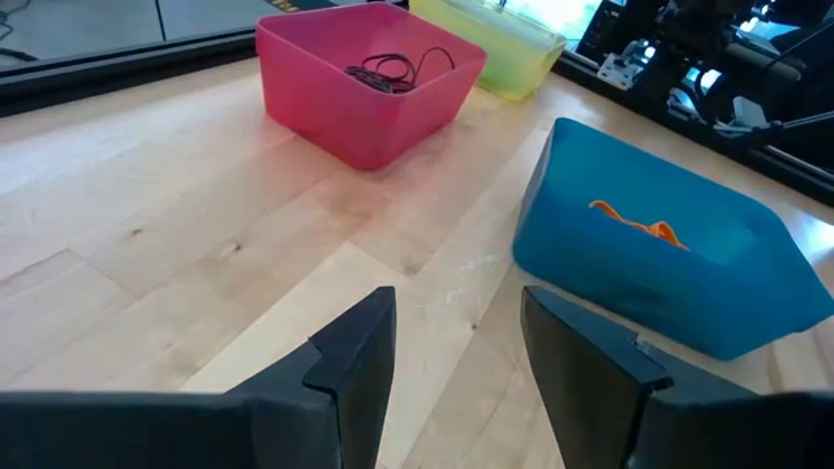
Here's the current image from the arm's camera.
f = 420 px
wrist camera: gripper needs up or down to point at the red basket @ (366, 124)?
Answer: Up
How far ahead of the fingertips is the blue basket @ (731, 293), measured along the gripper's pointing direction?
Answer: 0.123 metres
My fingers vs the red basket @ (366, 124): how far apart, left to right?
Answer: Left 0.047 metres
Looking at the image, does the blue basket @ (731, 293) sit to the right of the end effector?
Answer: Yes
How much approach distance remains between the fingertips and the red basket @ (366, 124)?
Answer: 0.200 metres
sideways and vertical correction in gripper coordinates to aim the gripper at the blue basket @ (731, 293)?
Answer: Right 0.171 metres / down 0.058 metres
